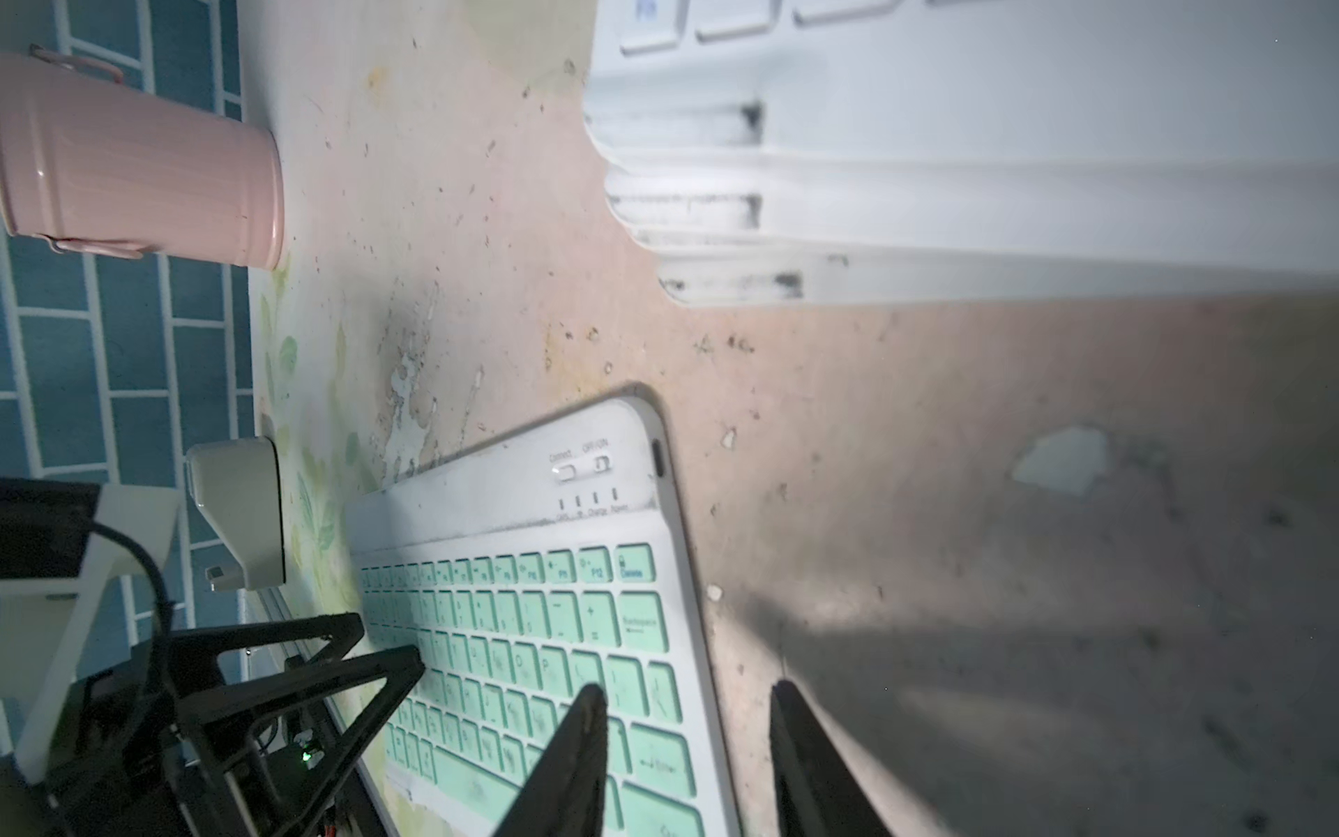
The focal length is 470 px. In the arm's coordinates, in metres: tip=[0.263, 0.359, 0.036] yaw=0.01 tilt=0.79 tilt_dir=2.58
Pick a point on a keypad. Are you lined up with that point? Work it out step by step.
Keypad: pixel (522, 616)
Going straight down, the gripper lands at: (737, 658)
Offset right in the picture ≈ -0.085 m
Offset up in the picture ≈ -0.014 m (as if seen from straight overhead; perspective puts the point's pixel above the landing spot)
Picture right, in the arm's axes = (cos(yaw), sin(yaw)) = (cos(0.01), sin(0.01)) = (1.000, 0.010)
Picture up, in the arm's axes = (-sin(yaw), cos(yaw)) = (-0.010, 1.000)
Move = offset right * picture right + offset up * picture up = -0.085 * (1.000, 0.010) + (-0.014) * (-0.010, 1.000) = (-0.085, -0.015) m
Goal = tip + move = (0.263, 0.359) + (-0.085, -0.015) = (0.178, 0.344) m
Length of the move = sqrt((-0.085)^2 + (-0.015)^2) = 0.086 m
Lined up (within 0.02 m)? 0.086 >= 0.02, so no
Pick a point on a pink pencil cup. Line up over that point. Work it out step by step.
Pink pencil cup: pixel (145, 159)
Going straight down, the gripper lands at: (737, 658)
Offset right in the picture ≈ -0.352 m
Offset up in the picture ≈ 0.182 m
Picture right, in the arm's axes = (cos(yaw), sin(yaw)) = (cos(0.01), sin(0.01)) = (1.000, 0.010)
Picture up, in the arm's axes = (-sin(yaw), cos(yaw)) = (-0.010, 1.000)
Move = offset right * picture right + offset up * picture up = -0.352 * (1.000, 0.010) + 0.182 * (-0.010, 1.000) = (-0.354, 0.178) m
Goal = tip + move = (0.263, 0.359) + (-0.354, 0.178) = (-0.091, 0.537) m
Length of the move = sqrt((-0.354)^2 + 0.178^2) = 0.396 m
Lined up already (within 0.02 m)? 0.396 >= 0.02, so no
